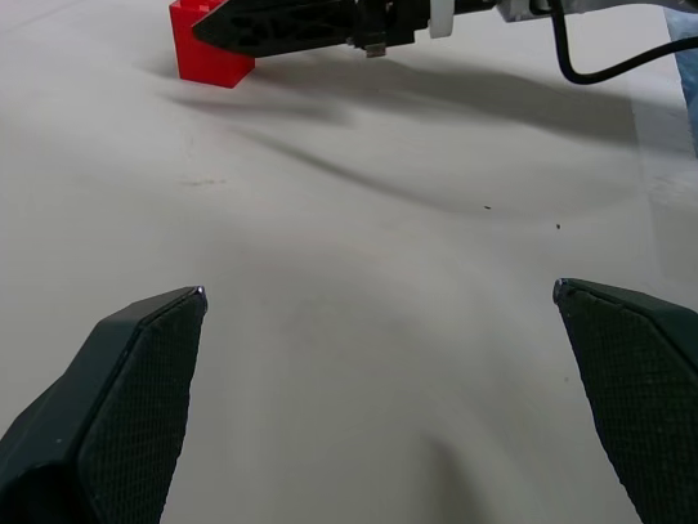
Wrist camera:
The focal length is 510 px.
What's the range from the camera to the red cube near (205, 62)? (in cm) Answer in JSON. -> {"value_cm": 25}
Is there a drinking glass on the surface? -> No
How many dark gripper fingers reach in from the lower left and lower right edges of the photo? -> Two
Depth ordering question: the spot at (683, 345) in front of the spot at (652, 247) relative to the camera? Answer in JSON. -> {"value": true}
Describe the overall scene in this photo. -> A wrist camera looks across a pale, mostly empty surface, with dark textured gripper fingers at the lower left and right. Near the top, a black mechanical arm or gripper with a black cable reaches in from the right toward a red block-like object. Soft shadows and a few tiny dark specks are visible on the surface.
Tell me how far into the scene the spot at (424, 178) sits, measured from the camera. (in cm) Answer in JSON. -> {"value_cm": 22}
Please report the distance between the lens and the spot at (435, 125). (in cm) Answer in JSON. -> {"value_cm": 25}
